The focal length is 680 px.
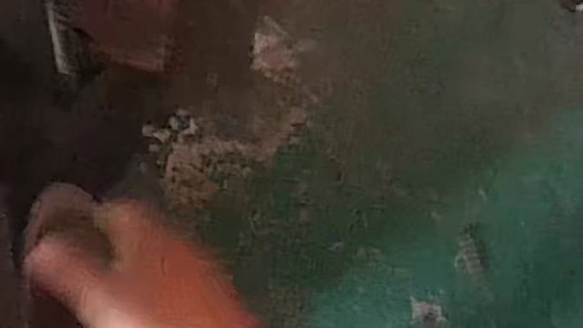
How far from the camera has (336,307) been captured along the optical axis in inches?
42.35

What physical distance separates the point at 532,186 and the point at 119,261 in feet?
2.664

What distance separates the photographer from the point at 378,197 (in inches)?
43.92

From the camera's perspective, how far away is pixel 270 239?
1069mm

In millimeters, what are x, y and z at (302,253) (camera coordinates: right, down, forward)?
(19, 142, 1079)

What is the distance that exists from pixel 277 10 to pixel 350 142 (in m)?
0.240

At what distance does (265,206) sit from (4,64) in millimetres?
421

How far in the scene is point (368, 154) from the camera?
1125 mm

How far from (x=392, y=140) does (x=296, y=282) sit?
0.909ft

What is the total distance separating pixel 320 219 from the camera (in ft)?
3.556

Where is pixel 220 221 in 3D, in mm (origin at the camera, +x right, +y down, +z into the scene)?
(-109, 91, 1068)

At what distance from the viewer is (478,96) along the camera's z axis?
1.094m

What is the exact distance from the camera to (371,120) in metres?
1.125

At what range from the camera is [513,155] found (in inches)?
42.67

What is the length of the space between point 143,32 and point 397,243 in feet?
1.660

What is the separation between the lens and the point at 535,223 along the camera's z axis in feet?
3.525

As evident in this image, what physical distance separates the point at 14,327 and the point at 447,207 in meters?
0.741

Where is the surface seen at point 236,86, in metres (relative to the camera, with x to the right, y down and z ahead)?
(-0.083, -0.117, 1.057)
